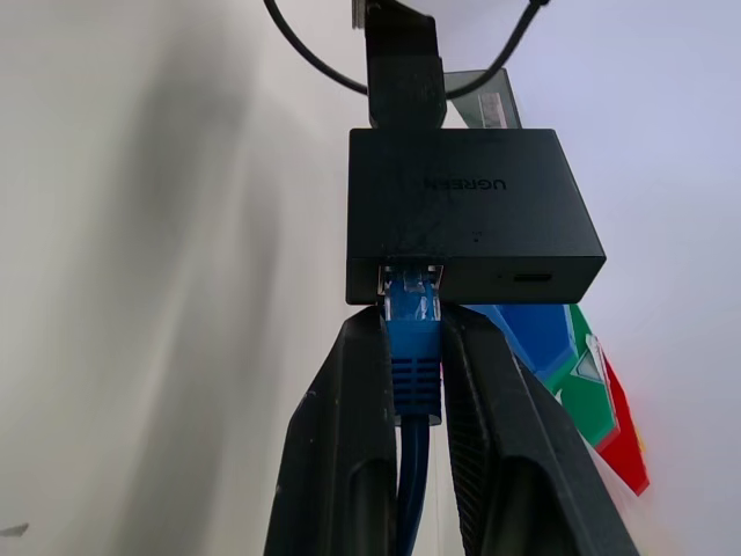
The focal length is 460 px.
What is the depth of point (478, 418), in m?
0.06
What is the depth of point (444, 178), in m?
0.11
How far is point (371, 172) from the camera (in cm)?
11.2
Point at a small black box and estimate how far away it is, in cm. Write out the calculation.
Location: (477, 203)
Edges: (349, 217), (588, 217)
Size in pixels = 588 - 349 = 239 px
Physical size ~ 5.7 cm
Depth = focal length * physical size / size in pixels = 460 * 5.7 / 239 = 11.0 cm
